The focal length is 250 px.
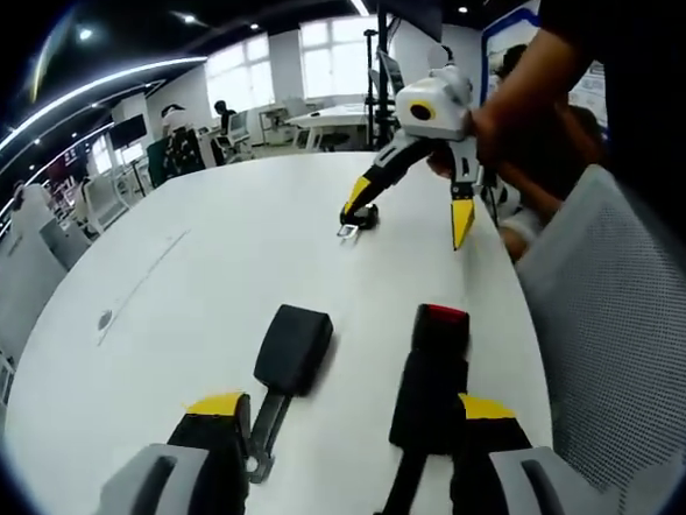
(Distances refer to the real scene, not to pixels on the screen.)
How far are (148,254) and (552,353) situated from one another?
2.119 feet

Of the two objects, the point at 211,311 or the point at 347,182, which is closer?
the point at 211,311

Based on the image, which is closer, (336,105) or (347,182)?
(347,182)

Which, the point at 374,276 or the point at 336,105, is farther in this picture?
the point at 336,105

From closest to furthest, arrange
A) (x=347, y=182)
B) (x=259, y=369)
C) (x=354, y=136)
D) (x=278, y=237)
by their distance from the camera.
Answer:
(x=259, y=369) < (x=278, y=237) < (x=347, y=182) < (x=354, y=136)

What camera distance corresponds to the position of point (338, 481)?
120 mm

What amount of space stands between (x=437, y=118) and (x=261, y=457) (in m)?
0.34

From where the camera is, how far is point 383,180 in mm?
272

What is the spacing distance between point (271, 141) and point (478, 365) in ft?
13.84

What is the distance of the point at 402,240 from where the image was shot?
325mm

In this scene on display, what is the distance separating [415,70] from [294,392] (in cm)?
394.1

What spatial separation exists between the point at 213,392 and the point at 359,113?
1.92m

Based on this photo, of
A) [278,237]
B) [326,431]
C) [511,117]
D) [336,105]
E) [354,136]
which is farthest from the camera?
[336,105]

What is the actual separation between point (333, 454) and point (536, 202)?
2.900ft

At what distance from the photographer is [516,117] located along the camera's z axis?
204 millimetres

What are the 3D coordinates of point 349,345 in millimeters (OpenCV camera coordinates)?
(6, 79, 211)

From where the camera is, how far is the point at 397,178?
0.28m

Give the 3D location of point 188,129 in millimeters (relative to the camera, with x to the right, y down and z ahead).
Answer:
(-1612, -1369, 1952)

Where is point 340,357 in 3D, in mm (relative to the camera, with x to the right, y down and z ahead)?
(-2, 87, 203)

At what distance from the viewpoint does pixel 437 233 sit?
333 mm

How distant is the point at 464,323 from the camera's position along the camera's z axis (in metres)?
0.18

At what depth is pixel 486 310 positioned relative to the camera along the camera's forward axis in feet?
0.74

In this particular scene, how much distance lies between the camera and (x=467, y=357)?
189 millimetres
